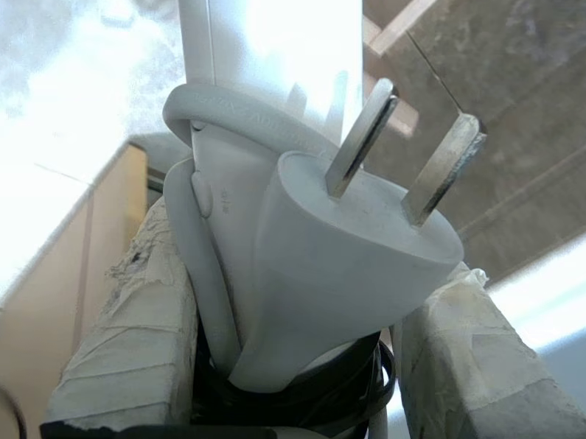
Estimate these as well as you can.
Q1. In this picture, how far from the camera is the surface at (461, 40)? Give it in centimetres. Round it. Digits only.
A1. 54

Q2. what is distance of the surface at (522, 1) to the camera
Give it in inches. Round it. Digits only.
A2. 19

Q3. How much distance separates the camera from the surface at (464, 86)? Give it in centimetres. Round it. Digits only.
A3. 51

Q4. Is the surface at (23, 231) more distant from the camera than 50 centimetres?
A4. Yes.

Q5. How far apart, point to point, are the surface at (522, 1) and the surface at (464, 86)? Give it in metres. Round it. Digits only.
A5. 0.09

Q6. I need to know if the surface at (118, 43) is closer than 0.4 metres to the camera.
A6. No.

